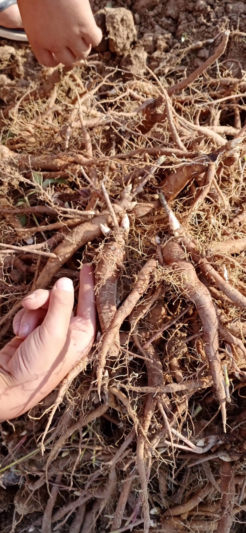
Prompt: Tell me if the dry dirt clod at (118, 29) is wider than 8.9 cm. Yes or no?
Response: no

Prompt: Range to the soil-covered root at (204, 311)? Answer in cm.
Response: Maybe 32.0 cm.

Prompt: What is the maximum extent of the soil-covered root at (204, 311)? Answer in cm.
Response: I'd say 16.6 cm.

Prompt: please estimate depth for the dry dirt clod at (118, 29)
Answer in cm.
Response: 43.1 cm, roughly.

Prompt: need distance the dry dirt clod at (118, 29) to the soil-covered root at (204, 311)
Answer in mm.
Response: Around 331 mm, point to point.

